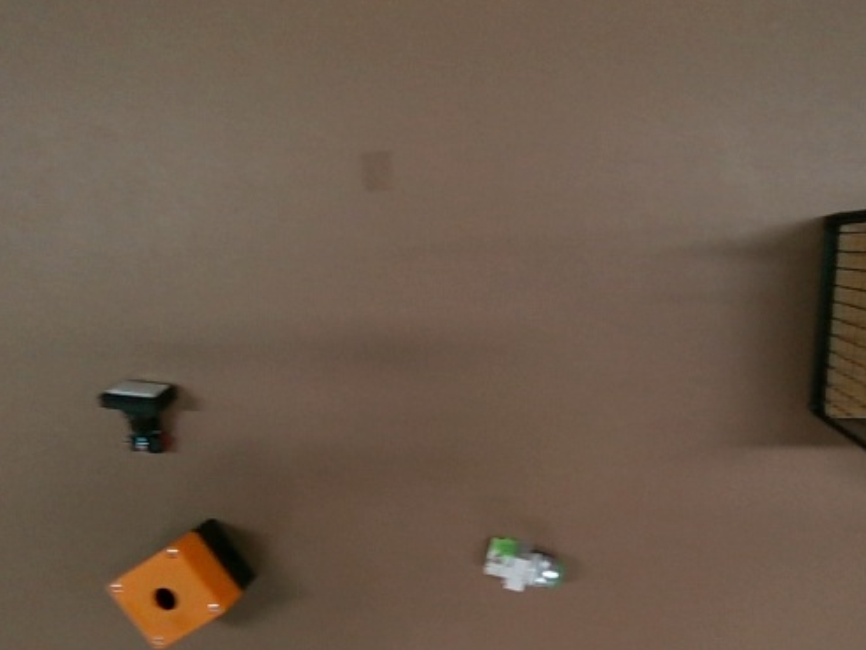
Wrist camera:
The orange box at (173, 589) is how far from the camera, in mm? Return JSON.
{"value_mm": 573}

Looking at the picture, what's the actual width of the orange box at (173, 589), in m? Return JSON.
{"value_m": 0.073}

